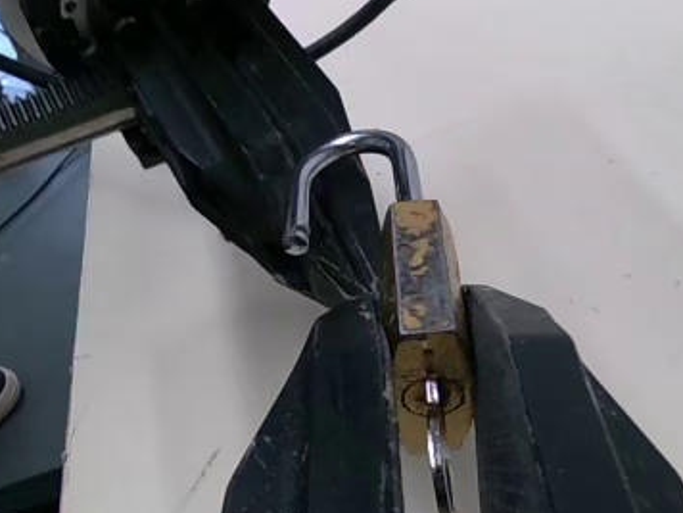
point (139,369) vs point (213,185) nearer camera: Point (213,185)
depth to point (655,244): 242 mm
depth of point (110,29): 158 mm
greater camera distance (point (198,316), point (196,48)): Point (198,316)
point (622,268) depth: 238 mm
